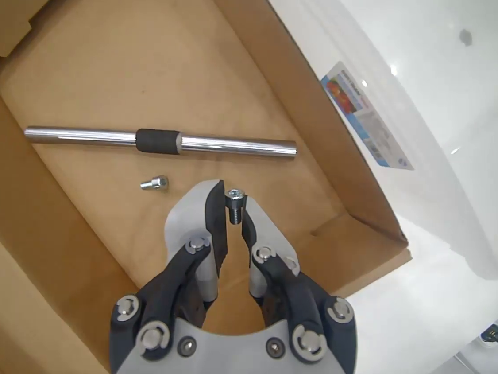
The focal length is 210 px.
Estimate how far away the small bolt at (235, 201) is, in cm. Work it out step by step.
True span ≈ 2.2 cm
Edge pixels: (235, 188), (235, 224)
Span in the image = 224 - 188 = 36 px
Distance = focal length * true span / span in the image = 210 * 2.2 / 36 = 12.8 cm
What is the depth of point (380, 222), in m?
0.127
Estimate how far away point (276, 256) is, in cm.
9.0
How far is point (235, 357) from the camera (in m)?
0.057
